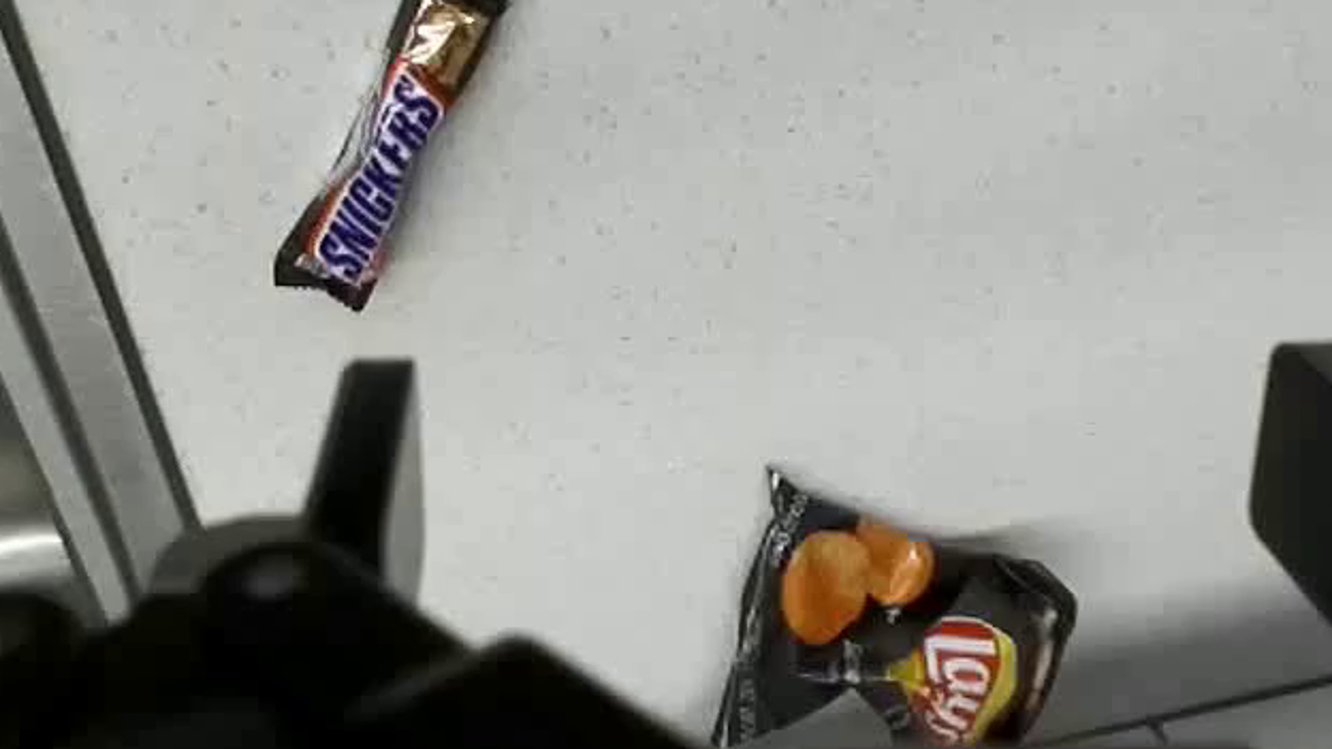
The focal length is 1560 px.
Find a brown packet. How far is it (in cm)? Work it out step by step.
Location: (933, 639)
Endpoints: (742, 606), (1054, 674)
Span in pixels = sqrt((1054 - 742)^2 + (674 - 606)^2) = 319 px
Real span: about 13.5 cm
Distance = focal length * real span / span in pixels = 1560 * 13.5 / 319 = 66.0 cm
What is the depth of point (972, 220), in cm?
59.0
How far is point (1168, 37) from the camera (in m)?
0.56
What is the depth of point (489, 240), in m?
0.56
